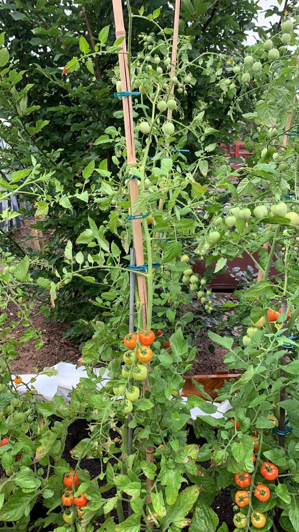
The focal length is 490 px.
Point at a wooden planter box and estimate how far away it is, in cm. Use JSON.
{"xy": [207, 383], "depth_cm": 143.3}
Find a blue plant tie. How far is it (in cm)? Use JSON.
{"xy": [144, 266], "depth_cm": 89.1}
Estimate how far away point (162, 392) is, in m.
0.90
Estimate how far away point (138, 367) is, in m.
0.84
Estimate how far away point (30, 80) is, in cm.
161.0
